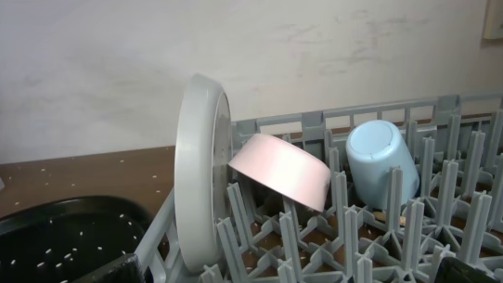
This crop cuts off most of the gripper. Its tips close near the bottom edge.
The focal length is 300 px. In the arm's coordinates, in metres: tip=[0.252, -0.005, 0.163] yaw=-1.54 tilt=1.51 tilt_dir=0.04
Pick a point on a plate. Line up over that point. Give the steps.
Plate: pixel (199, 171)
Going straight down, the gripper lands: below the image
Error right in the image ≈ -0.072 m
Error up in the image ≈ 0.135 m
Image right, in the arm's axes = (cos(yaw), sin(yaw)) = (cos(-1.54), sin(-1.54)) = (0.031, -1.000)
Image up, in the arm's axes = (-sin(yaw), cos(yaw)) = (1.000, 0.031)
Move = error right * image right + error up * image up = -0.072 * (0.031, -1.000) + 0.135 * (1.000, 0.031) = (0.133, 0.076) m
Target = tip + move = (0.252, -0.005) + (0.133, 0.076) = (0.385, 0.071) m
Length of the move = sqrt(0.133^2 + 0.076^2) = 0.153 m
Already lined up (within 0.02 m)? 0.153 >= 0.02, so no
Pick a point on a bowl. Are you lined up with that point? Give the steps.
Bowl: pixel (283, 171)
Going straight down, the gripper lands: below the image
Error right in the image ≈ -0.012 m
Error up in the image ≈ 0.184 m
Image right, in the arm's axes = (cos(yaw), sin(yaw)) = (cos(-1.54), sin(-1.54)) = (0.031, -1.000)
Image up, in the arm's axes = (-sin(yaw), cos(yaw)) = (1.000, 0.031)
Move = error right * image right + error up * image up = -0.012 * (0.031, -1.000) + 0.184 * (1.000, 0.031) = (0.184, 0.018) m
Target = tip + move = (0.252, -0.005) + (0.184, 0.018) = (0.436, 0.013) m
Length of the move = sqrt(0.184^2 + 0.018^2) = 0.185 m
Lined up (within 0.02 m)? 0.185 >= 0.02, so no
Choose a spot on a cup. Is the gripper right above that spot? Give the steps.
Cup: pixel (380, 161)
Going straight down, the gripper lands: below the image
Error right in the image ≈ 0.084 m
Error up in the image ≈ 0.197 m
Image right, in the arm's axes = (cos(yaw), sin(yaw)) = (cos(-1.54), sin(-1.54)) = (0.031, -1.000)
Image up, in the arm's axes = (-sin(yaw), cos(yaw)) = (1.000, 0.031)
Move = error right * image right + error up * image up = 0.084 * (0.031, -1.000) + 0.197 * (1.000, 0.031) = (0.200, -0.078) m
Target = tip + move = (0.252, -0.005) + (0.200, -0.078) = (0.452, -0.083) m
Length of the move = sqrt(0.200^2 + (-0.078)^2) = 0.215 m
Lined up (within 0.02 m)? 0.215 >= 0.02, so no
